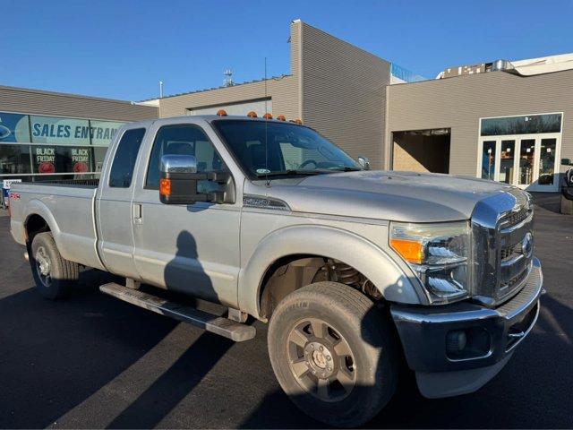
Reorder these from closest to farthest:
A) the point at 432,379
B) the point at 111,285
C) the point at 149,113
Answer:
the point at 432,379
the point at 111,285
the point at 149,113

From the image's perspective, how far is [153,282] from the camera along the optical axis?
4188 millimetres

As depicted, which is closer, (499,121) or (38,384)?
(38,384)

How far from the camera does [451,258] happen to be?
2580 mm

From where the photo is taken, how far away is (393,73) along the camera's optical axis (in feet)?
81.3

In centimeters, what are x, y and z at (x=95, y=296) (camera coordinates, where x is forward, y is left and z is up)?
(586, 242, -103)

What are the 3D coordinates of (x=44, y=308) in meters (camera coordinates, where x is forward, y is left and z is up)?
(5.39, 2.82, -1.09)

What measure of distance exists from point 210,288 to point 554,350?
9.90ft

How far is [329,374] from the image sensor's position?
2918 mm

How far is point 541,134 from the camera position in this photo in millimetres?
18922

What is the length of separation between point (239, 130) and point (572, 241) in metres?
8.25

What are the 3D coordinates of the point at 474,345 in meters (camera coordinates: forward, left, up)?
(2.60, -1.05, -0.73)

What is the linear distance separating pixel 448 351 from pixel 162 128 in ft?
9.90

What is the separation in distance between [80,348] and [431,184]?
3356 millimetres

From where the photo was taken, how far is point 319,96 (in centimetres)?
1959

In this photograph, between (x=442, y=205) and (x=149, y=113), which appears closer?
(x=442, y=205)

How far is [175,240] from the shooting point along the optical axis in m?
3.82

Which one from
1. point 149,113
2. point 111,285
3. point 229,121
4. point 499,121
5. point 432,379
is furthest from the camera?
point 149,113

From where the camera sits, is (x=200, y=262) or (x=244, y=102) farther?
(x=244, y=102)

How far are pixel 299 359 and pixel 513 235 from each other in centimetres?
159

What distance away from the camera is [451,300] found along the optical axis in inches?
101

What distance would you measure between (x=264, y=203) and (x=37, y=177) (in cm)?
1856

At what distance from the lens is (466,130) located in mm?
21016
